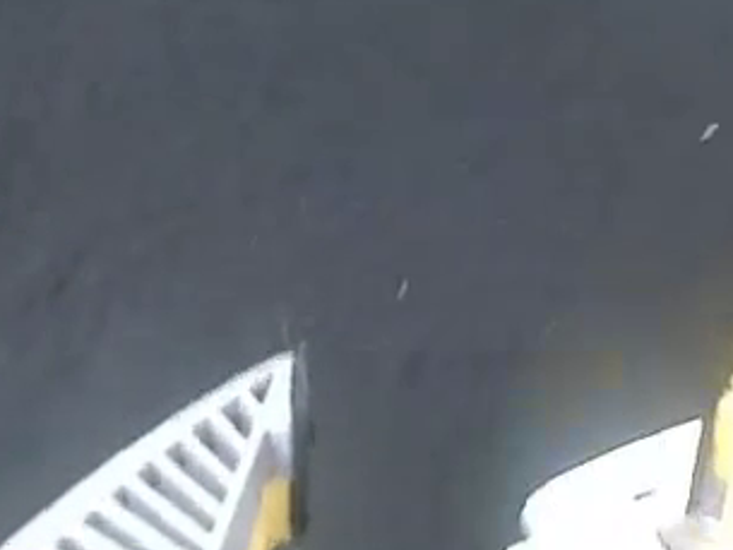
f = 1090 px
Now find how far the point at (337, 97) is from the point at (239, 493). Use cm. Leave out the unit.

16.0

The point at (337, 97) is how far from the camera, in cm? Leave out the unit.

24.9

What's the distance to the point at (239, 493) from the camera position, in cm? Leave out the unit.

10.1

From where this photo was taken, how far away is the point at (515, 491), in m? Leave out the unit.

0.214

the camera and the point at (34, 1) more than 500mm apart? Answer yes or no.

No.

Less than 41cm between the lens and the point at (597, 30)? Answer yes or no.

Yes.

